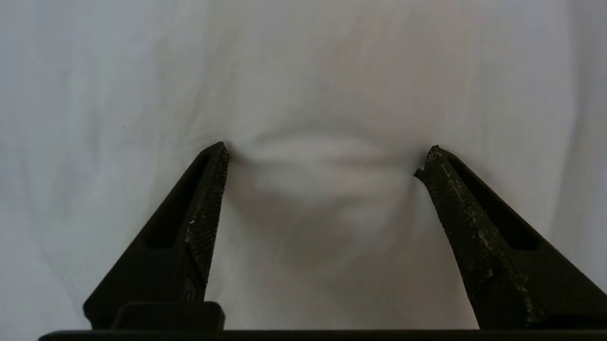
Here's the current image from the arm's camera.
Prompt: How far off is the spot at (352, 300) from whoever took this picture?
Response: Approx. 5.6 in

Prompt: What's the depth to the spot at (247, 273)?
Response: Approx. 5.7 in

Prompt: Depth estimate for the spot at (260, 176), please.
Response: Approx. 5.2 in

